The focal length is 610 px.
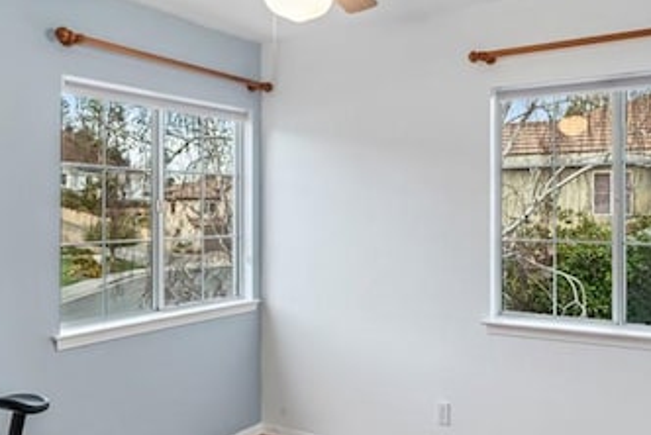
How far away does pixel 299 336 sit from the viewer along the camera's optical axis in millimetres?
3666

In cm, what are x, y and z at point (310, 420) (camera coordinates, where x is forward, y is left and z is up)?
(360, 7, -119)

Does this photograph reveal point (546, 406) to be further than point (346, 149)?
No

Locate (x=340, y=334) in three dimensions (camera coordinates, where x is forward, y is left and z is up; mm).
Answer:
(3491, -100, -669)

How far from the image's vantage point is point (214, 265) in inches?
145

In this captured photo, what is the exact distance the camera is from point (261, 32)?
11.8ft

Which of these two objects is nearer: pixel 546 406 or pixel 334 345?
pixel 546 406

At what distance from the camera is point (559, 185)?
9.27ft

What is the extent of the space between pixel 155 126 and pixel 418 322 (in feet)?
5.62

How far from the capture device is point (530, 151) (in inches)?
115

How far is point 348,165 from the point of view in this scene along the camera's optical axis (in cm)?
345

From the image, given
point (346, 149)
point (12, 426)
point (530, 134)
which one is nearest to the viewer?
point (12, 426)

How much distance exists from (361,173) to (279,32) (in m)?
0.95

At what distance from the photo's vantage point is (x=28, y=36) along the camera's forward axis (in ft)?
9.03

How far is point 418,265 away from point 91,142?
5.57 ft

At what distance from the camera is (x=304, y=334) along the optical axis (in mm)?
3641

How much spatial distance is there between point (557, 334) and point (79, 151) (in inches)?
93.4

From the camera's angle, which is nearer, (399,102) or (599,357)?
(599,357)

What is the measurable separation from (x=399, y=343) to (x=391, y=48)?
1.60 meters

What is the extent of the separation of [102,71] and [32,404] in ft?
4.92

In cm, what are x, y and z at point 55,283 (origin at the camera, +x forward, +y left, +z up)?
(285, 116, -29)

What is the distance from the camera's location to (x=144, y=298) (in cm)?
330

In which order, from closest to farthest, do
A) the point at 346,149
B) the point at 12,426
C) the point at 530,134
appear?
the point at 12,426, the point at 530,134, the point at 346,149
